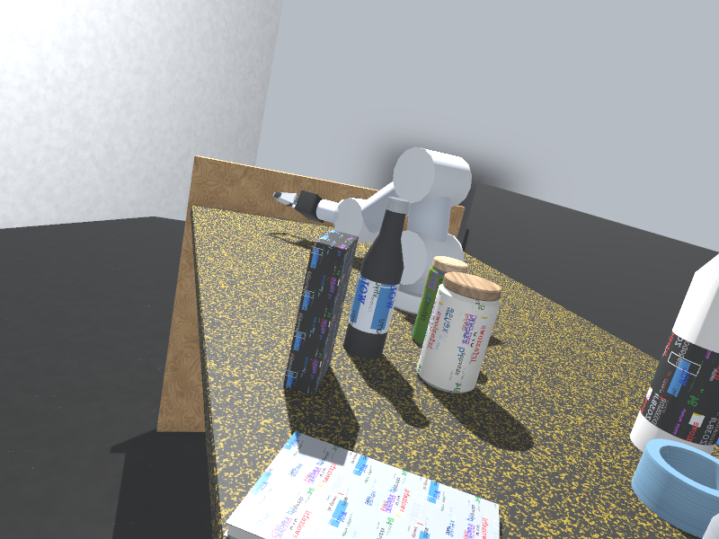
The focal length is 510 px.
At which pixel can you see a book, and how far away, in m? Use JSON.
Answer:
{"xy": [354, 500], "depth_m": 0.431}

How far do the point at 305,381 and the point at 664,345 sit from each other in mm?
868

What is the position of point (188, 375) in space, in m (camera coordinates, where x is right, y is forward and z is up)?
(-0.566, 1.698, -0.349)

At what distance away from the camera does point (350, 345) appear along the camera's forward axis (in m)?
0.746

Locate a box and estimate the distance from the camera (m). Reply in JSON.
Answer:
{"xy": [320, 310], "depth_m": 0.584}

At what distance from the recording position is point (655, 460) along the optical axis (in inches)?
21.22

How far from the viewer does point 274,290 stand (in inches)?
37.09

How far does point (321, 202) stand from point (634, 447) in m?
0.898

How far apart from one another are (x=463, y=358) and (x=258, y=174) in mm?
1078

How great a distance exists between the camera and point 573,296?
135.1 centimetres

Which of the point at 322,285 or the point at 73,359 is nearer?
the point at 322,285

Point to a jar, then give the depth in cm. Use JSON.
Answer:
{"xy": [458, 332], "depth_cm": 66.9}

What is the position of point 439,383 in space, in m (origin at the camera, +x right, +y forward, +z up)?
(0.108, 0.689, -0.153)

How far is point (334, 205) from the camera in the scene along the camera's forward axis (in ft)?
4.294

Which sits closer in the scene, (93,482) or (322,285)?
(322,285)

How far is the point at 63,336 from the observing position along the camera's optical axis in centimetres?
219.9

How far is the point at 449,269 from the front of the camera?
0.798 metres

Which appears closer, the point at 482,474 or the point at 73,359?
the point at 482,474

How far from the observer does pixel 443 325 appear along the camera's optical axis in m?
0.678

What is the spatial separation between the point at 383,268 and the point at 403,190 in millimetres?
327
